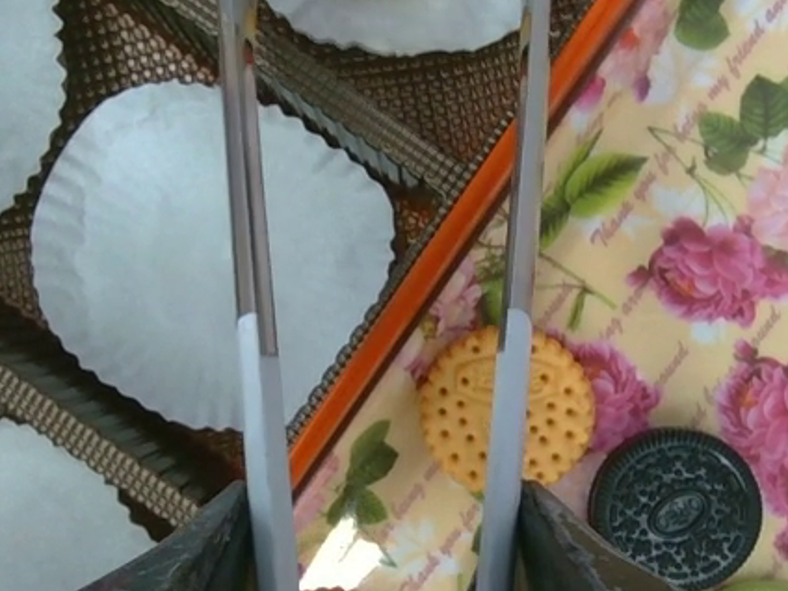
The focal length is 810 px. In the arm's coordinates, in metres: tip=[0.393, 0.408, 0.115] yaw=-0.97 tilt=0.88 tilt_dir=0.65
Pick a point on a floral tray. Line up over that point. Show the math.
Floral tray: pixel (757, 144)
Going straight down, the gripper lands at: (411, 462)
Offset right in the picture ≈ 0.098 m
Offset up in the picture ≈ 0.090 m
Picture right, in the arm's axes = (cos(yaw), sin(yaw)) = (cos(-0.97), sin(-0.97)) = (0.565, -0.825)
Picture up, in the arm's axes = (-sin(yaw), cos(yaw)) = (0.825, 0.565)
Move = offset right · picture right + offset up · picture up = 0.098 · (0.565, -0.825) + 0.090 · (0.825, 0.565) = (0.130, -0.030) m
Target = tip + move = (0.393, 0.408) + (0.130, -0.030) = (0.523, 0.378) m
Distance to move = √(0.130² + (-0.030)²) = 0.133 m
Lined up already (within 0.02 m)? 0.133 ≥ 0.02, so no
